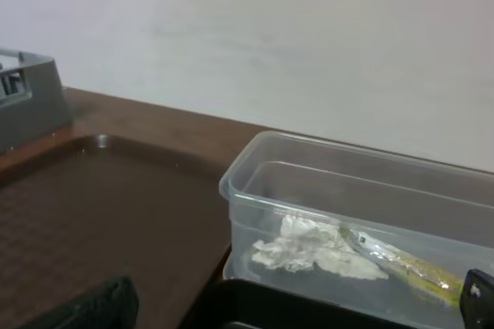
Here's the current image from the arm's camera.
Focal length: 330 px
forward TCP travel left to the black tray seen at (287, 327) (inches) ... 4.5
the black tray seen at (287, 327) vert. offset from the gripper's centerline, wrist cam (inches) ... 5.5 down
